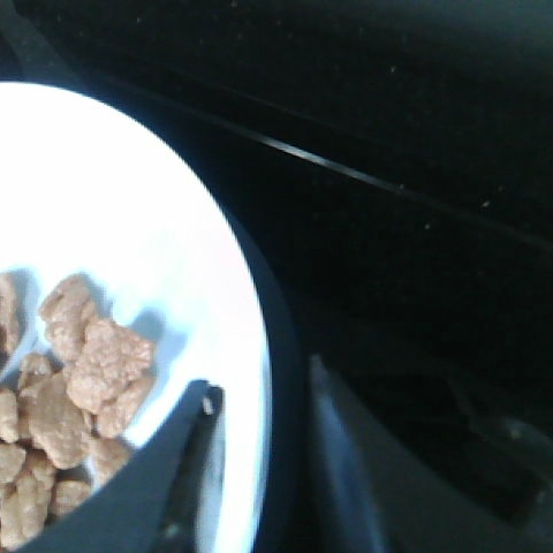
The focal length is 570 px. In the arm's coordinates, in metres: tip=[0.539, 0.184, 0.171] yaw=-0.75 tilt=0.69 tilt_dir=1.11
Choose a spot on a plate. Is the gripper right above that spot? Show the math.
Plate: pixel (61, 197)
Going straight down, the gripper lands at: (281, 420)
Gap right in the picture ≈ -0.070 m
Gap up in the picture ≈ 0.070 m
Picture right, in the arm's axes = (cos(yaw), sin(yaw)) = (cos(-0.75), sin(-0.75)) = (0.732, -0.682)
Picture up, in the arm's axes = (-sin(yaw), cos(yaw)) = (0.682, 0.732)
Move = gap right · picture right + gap up · picture up = -0.070 · (0.732, -0.682) + 0.070 · (0.682, 0.732) = (-0.003, 0.099) m
Target = tip + move = (0.539, 0.184) + (-0.003, 0.099) = (0.536, 0.283) m
Length of the move = √((-0.003)² + 0.099²) = 0.099 m
Lined up (within 0.02 m)? 0.099 ≥ 0.02, so no
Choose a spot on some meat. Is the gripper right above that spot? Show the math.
Meat: pixel (27, 426)
Going straight down, the gripper lands at: (281, 420)
Gap right in the picture ≈ -0.072 m
Gap up in the picture ≈ 0.001 m
Picture right, in the arm's axes = (cos(yaw), sin(yaw)) = (cos(-0.75), sin(-0.75)) = (0.732, -0.682)
Picture up, in the arm's axes = (-sin(yaw), cos(yaw)) = (0.682, 0.732)
Move = gap right · picture right + gap up · picture up = -0.072 · (0.732, -0.682) + 0.001 · (0.682, 0.732) = (-0.052, 0.050) m
Target = tip + move = (0.539, 0.184) + (-0.052, 0.050) = (0.487, 0.234) m
Length of the move = √((-0.052)² + 0.050²) = 0.072 m
Lined up (within 0.02 m)? 0.072 ≥ 0.02, so no
